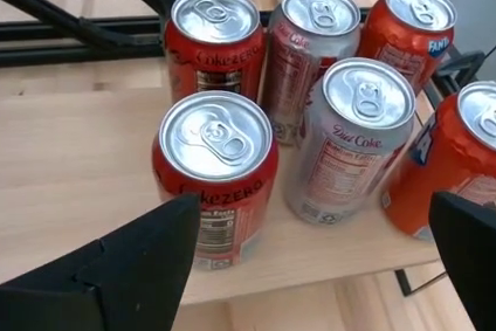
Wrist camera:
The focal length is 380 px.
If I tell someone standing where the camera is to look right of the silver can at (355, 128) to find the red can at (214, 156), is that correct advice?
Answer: No.
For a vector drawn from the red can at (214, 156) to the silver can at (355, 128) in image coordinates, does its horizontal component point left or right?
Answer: Right.
